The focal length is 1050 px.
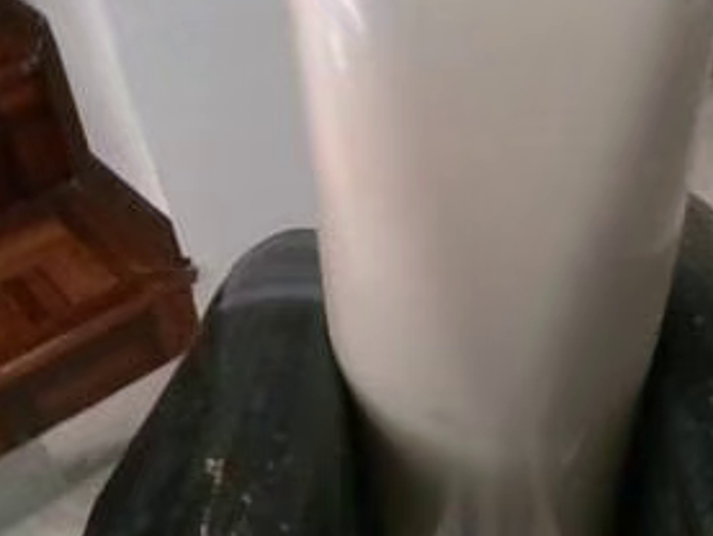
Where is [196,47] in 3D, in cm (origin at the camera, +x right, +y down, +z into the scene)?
(-14.1, -19.6, 93.4)

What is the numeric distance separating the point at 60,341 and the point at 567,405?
967mm

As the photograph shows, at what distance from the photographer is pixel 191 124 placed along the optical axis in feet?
3.153

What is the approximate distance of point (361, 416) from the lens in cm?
6.7

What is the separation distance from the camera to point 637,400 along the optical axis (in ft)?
0.220

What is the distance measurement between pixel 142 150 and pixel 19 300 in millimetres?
208

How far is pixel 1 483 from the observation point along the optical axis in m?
1.011

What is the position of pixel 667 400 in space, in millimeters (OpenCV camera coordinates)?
(19, 8, 65)

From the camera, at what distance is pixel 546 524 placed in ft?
0.230

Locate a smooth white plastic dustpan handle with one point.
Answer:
(498,63)

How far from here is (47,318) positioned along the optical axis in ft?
3.293

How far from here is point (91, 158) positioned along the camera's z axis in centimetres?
111.6

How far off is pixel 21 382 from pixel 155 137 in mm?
261

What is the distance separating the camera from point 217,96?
0.964 m
